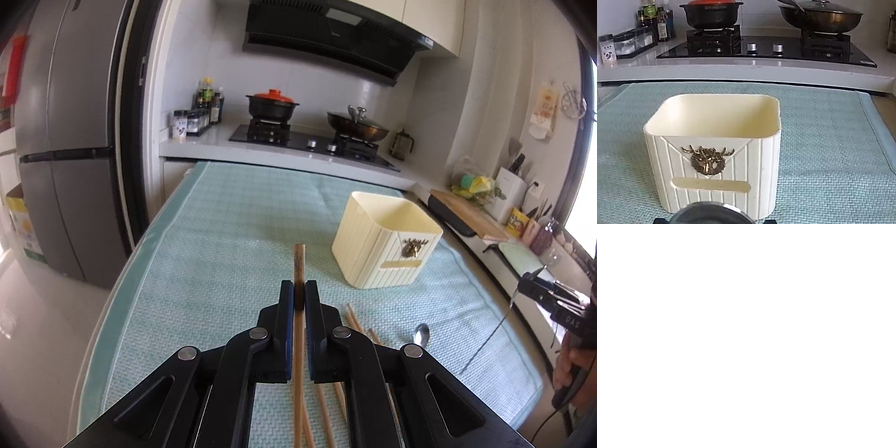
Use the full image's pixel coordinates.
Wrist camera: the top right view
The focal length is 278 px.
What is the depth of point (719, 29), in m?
1.003
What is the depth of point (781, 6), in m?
0.895
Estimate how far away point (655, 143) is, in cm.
31.3
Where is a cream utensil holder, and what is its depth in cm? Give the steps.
Position in the image: (718, 150)
Edges: (648, 152), (779, 157)
Size in the image = sqrt((779 - 648)**2 + (157 - 152)**2) = 131 px
Physical size ~ 15.1 cm
Depth = focal length * physical size / size in the image = 278 * 15.1 / 131 = 32.0 cm
